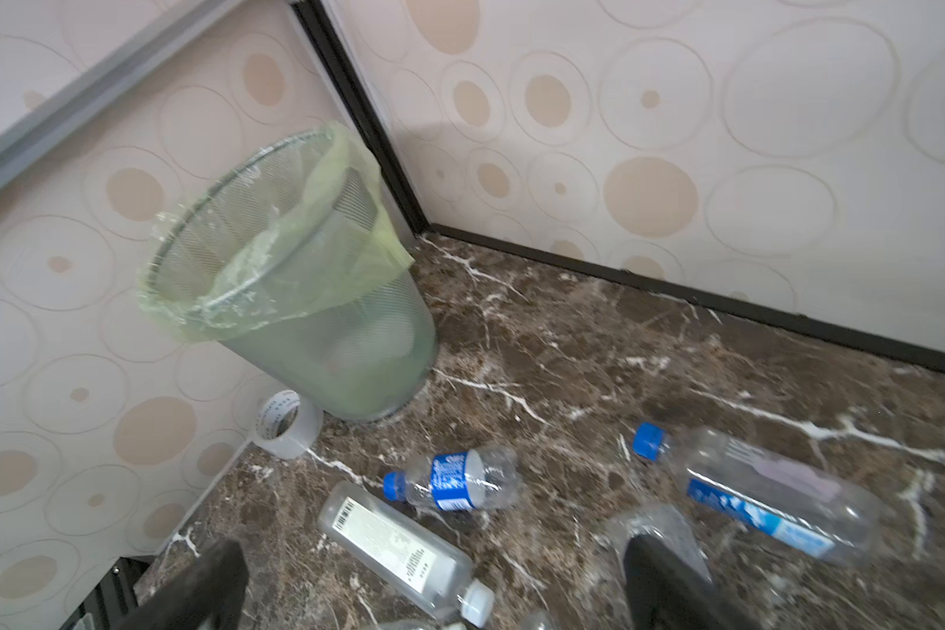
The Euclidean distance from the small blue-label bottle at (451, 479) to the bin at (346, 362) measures 17.3cm.
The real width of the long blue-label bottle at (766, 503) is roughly 5.8cm.
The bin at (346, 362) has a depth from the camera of 46.3cm.
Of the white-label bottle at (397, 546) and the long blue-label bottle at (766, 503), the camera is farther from the white-label bottle.
